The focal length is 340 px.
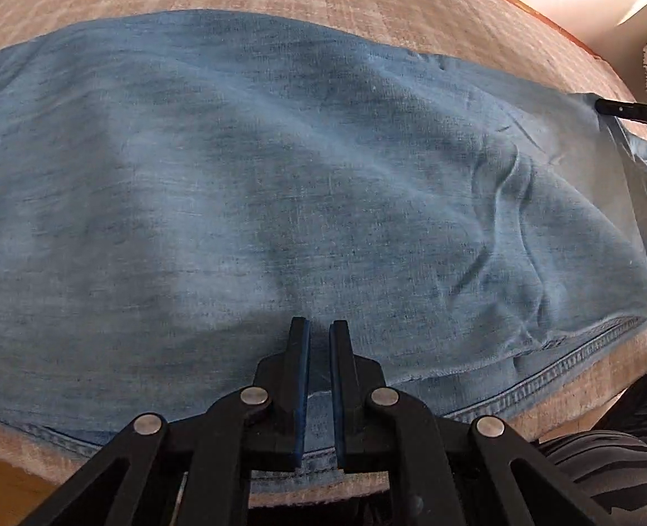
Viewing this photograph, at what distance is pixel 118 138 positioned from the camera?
135mm

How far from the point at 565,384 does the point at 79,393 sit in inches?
9.70

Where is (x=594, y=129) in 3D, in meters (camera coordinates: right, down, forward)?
(0.311, -0.144, 0.277)

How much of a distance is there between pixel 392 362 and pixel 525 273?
0.09 meters

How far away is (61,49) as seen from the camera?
0.490ft

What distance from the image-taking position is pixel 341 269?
0.14 metres

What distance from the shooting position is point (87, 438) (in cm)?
10.0

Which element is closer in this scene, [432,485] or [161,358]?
[432,485]

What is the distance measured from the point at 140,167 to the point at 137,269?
0.155 ft

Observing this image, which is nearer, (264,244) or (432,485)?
(432,485)

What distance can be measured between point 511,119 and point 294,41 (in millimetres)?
174

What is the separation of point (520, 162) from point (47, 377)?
27.3 cm

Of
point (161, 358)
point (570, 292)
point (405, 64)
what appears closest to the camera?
point (161, 358)

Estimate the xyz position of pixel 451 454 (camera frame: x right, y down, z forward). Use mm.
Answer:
(28, 43, 65)

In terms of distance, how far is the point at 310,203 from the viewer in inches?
5.76

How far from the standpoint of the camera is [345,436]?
0.231 ft

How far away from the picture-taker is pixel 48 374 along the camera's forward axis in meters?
0.10

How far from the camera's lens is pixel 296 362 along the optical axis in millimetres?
93

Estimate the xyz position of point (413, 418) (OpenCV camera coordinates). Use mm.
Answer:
(20, 35, 70)

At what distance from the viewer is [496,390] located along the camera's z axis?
0.482 feet

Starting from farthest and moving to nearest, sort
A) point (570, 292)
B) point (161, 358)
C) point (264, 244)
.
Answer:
point (570, 292) → point (264, 244) → point (161, 358)

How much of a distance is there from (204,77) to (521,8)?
0.65m

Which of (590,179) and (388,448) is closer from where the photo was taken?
(388,448)
